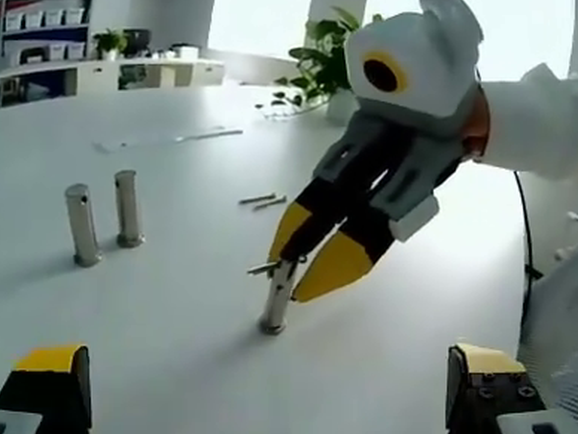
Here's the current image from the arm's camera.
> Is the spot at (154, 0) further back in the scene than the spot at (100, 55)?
Yes
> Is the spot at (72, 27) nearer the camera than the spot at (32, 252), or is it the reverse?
spot at (32, 252)
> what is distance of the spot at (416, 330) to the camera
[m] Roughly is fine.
0.2
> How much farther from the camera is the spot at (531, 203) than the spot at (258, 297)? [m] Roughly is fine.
1.5
